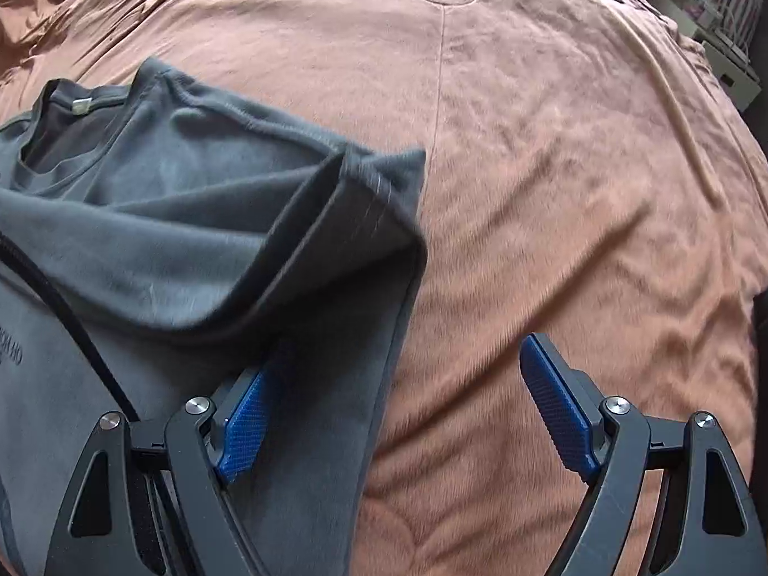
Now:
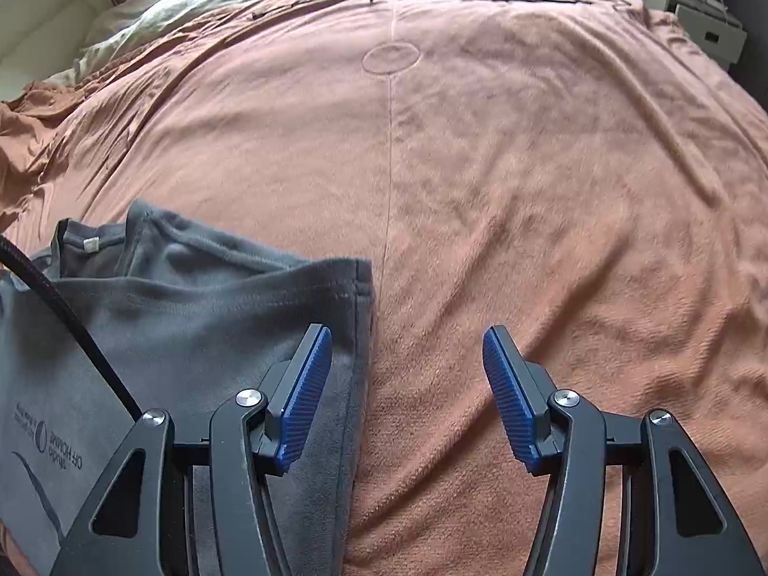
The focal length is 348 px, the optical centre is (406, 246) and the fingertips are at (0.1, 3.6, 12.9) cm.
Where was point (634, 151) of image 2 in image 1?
[658, 140]
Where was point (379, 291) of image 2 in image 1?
[426, 186]
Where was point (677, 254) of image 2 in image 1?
[686, 235]
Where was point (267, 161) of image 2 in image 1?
[305, 48]
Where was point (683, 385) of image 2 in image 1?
[685, 346]
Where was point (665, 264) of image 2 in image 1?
[676, 238]
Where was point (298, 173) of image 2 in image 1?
[340, 65]
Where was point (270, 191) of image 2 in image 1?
[308, 74]
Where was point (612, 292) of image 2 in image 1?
[635, 246]
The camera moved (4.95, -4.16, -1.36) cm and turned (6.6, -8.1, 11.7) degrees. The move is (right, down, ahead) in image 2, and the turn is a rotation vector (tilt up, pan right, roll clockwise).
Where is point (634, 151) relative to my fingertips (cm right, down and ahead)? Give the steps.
Same point in image 1: (658, 140)
Lens distortion: too large to triangulate
Depth by eye ≈ 24.1 cm
Right of the camera ≈ 19.5 cm
Down from the camera ≈ -8.1 cm
Offset = (right, down, depth) - fingertips = (19.5, -8.1, 24.1) - (0.1, 3.6, 12.9) = (19.4, -11.7, 11.2) cm
If I closed now, would that point be between the fingertips? no
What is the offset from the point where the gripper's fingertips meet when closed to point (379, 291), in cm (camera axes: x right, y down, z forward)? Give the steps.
Same point in image 1: (426, 186)
Lens distortion: small
Without the rotation = (426, 186) rotated by (-6.6, 8.1, -11.7) degrees = (467, 218)
Shift in x = 467 - 379 = 88 px
Pixels from centre = 467 - 406 = 61 px
Depth = (focal length × move right - pixels from centre × move ahead) / shift = (348 × 4.95 - 61 × (-1.36)) / 88 = (1722.6 - (-82.96)) / 88 = 1805.56 / 88 = 20.5 cm
Right of the camera = (x - centre x) × depth / focal length = (379 - 406) × 20.5 / 348 = -1.6 cm
Down from the camera = (y - centre y) × depth / focal length = (291 - 246) × 20.5 / 348 = 2.7 cm
Offset = (right, down, depth) - fingertips = (-1.6, 2.7, 20.5) - (0.1, 3.6, 12.9) = (-1.7, -0.9, 7.6) cm
If I closed now, would that point be between the fingertips? no
